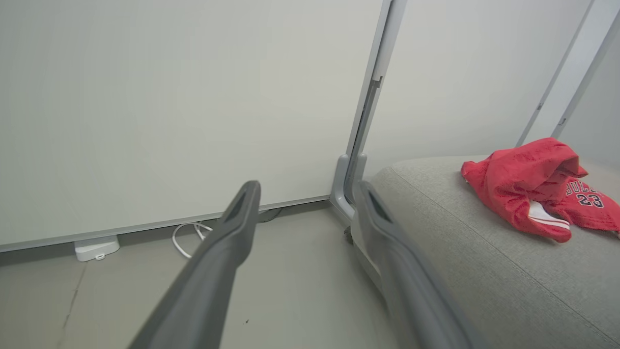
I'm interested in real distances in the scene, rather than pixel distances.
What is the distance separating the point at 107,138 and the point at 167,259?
1.112 ft

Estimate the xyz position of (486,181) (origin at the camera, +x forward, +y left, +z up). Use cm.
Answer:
(41.0, -29.8, -1.1)

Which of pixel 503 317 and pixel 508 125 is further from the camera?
pixel 508 125

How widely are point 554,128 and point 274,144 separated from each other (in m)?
1.418

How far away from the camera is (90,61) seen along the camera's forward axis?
450mm

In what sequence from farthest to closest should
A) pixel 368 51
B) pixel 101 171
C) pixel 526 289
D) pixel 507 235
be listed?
1. pixel 368 51
2. pixel 101 171
3. pixel 507 235
4. pixel 526 289

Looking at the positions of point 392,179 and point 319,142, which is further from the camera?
point 319,142

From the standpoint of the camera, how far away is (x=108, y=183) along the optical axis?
1.870 feet

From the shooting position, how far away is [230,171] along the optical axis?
2.265 ft

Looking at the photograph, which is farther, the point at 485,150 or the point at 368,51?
the point at 485,150

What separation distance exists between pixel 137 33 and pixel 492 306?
75.3cm

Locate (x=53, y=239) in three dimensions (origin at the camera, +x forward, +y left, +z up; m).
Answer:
(0.575, 0.608, -0.154)

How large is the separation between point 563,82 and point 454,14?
0.861m

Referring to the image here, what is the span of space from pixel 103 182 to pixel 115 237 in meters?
0.189

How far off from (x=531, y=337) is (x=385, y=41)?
71.3cm

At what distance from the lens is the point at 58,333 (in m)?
0.473

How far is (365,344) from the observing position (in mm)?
548

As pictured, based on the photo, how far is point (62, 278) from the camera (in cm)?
57.4

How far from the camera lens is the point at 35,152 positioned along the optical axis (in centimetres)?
47.9

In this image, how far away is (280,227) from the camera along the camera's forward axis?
0.838 meters

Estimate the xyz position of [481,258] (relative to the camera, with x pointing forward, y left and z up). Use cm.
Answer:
(37.5, -26.4, -12.9)

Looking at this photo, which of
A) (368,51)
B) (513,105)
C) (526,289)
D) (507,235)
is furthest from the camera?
(513,105)

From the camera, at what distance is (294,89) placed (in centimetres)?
65.0
